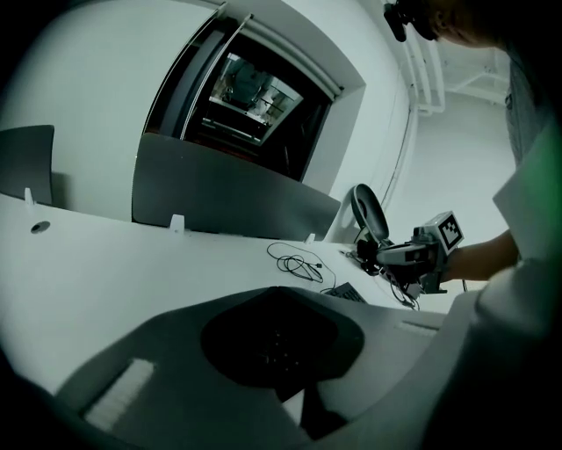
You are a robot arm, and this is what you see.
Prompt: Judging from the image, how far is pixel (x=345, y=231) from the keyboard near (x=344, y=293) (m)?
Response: About 0.785 meters, straight-line.

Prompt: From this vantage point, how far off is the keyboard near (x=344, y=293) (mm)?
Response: Somewhere near 321 millimeters.

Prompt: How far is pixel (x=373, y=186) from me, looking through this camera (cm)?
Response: 99.1 centimeters from the camera.

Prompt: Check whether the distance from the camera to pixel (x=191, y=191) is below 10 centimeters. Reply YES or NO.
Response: NO.

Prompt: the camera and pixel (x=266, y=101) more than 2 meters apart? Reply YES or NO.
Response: YES.

